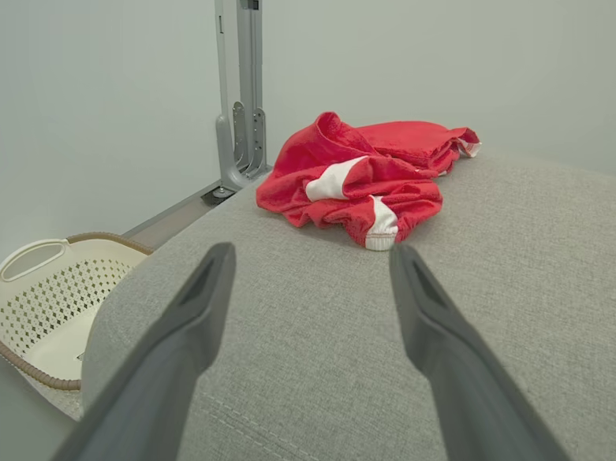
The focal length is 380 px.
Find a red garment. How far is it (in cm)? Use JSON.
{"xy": [337, 183], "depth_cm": 29.6}
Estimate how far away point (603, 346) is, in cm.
23.6
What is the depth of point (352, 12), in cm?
81.2
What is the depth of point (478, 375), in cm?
6.8
